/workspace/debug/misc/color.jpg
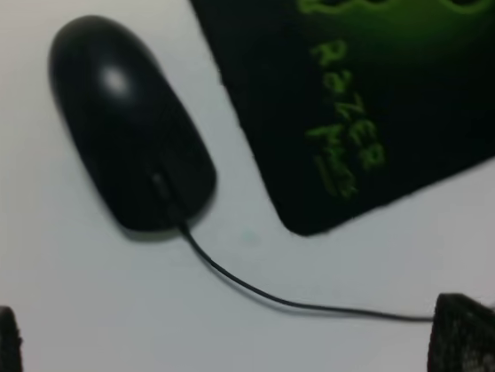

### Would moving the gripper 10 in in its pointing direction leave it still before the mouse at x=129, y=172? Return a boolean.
false

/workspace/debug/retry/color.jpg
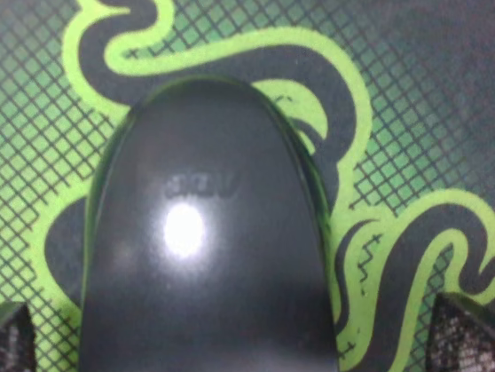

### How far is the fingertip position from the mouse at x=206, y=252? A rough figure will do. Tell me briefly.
Looks like 1 in.

